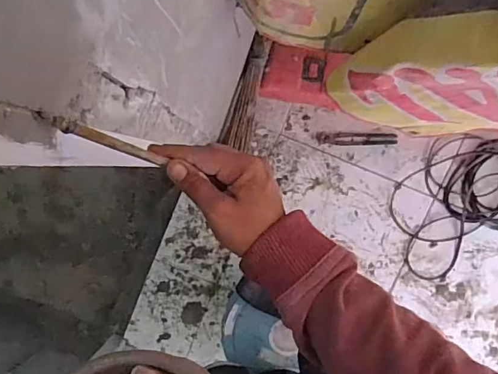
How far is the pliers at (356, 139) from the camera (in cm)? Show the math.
Edge pixels: (315, 138), (397, 138)
Real span parallel to the image plane ~ 23.7 cm
Span in pixels = 397 - 315 = 82 px
Focal length ~ 470 px
Distance from the camera = focal length * real span / span in pixels = 470 * 23.7 / 82 = 135.8 cm
